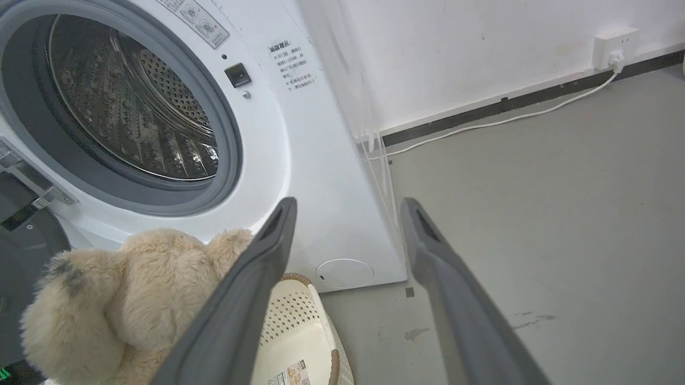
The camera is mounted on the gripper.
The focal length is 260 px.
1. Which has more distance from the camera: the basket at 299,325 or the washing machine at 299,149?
Looks like the basket.
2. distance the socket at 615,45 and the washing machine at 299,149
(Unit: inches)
My estimate is 36.7 in.
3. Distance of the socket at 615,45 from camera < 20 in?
Nope
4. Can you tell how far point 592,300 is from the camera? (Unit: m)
Around 0.412 m.
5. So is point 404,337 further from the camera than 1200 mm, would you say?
Nope
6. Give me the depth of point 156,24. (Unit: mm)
Approximately 263 mm.
